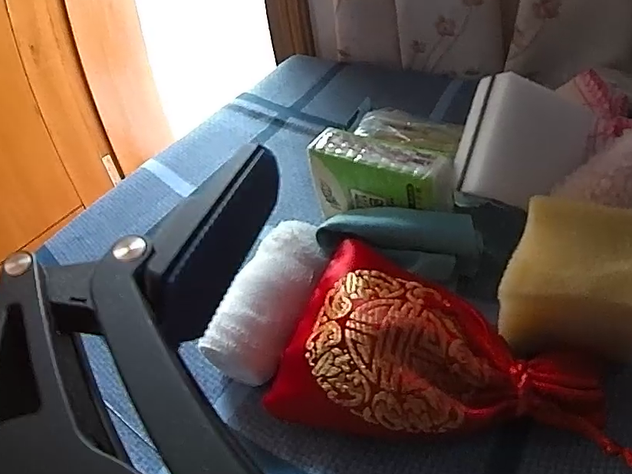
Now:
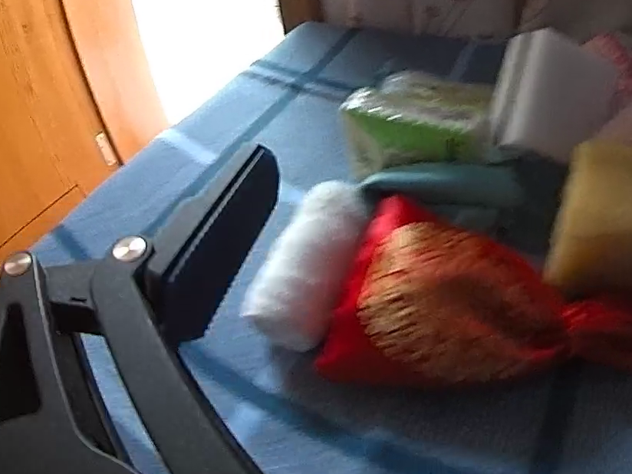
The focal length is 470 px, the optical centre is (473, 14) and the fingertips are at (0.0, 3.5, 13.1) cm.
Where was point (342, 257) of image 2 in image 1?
[296, 297]
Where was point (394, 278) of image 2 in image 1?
[342, 322]
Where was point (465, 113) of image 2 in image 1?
[430, 157]
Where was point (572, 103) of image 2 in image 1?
[538, 149]
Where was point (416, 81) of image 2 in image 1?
[390, 120]
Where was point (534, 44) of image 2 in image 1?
[497, 88]
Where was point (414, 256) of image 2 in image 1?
[362, 302]
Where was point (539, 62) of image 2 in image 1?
[501, 107]
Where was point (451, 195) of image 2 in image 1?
[410, 241]
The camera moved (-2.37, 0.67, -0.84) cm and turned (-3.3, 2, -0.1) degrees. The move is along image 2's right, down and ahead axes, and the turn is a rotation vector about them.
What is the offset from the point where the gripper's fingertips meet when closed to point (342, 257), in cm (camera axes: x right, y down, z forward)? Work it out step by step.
Match in image 1: (296, 297)
Lens distortion: too large to triangulate
Depth ≈ 16.2 cm
Right of the camera ≈ -5.1 cm
Down from the camera ≈ 9.6 cm
From the fingertips = (right, down, depth) − fingertips = (-5.1, 9.6, 16.2) − (0.0, 3.5, 13.1) = (-5.1, 6.1, 3.1) cm
Would closing now pinch that exact spot? no
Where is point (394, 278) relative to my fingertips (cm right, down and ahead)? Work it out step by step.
Match in image 1: (342, 322)
Lens distortion: too large to triangulate
Depth ≈ 14.3 cm
Right of the camera ≈ -2.7 cm
Down from the camera ≈ 9.1 cm
From the fingertips = (right, down, depth) − fingertips = (-2.7, 9.1, 14.3) − (0.0, 3.5, 13.1) = (-2.7, 5.6, 1.2) cm
Would closing now pinch that exact spot? no
